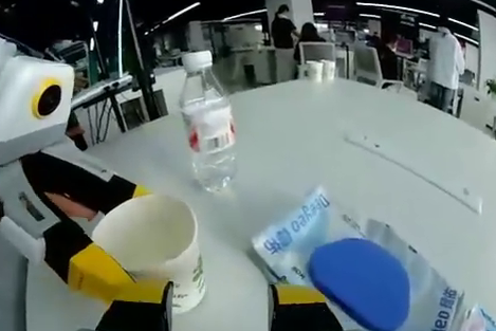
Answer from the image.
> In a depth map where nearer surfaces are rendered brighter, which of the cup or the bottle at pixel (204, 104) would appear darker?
the bottle
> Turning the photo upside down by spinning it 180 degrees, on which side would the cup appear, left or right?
right
